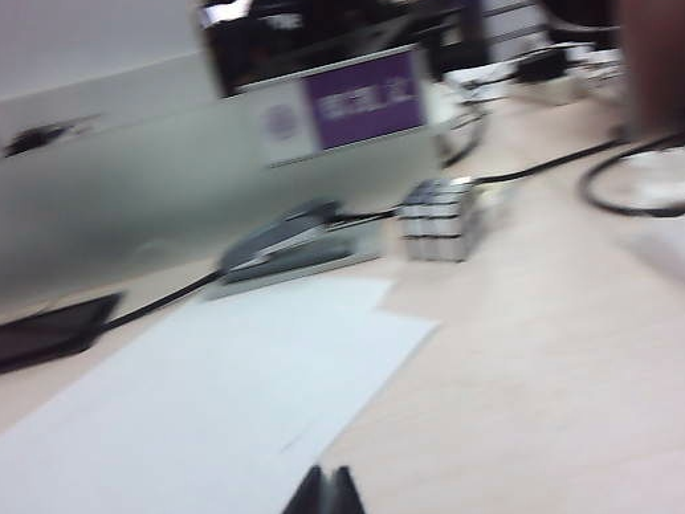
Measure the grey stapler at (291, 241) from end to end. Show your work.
Physical size: about 16.7 cm
Edges: (222, 259), (375, 221)
Apparent size = sqrt((375 - 222)^2 + (259 - 221)^2) = 158 px
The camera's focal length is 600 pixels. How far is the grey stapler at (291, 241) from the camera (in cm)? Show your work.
Distance = focal length * physical size / apparent size = 600 * 16.7 / 158 = 63.4 cm
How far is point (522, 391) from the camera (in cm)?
36.9
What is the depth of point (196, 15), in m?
0.71
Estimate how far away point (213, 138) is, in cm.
64.4
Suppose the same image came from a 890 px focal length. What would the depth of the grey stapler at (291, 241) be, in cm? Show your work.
Distance = focal length * physical size / apparent size = 890 * 16.7 / 158 = 94.1 cm
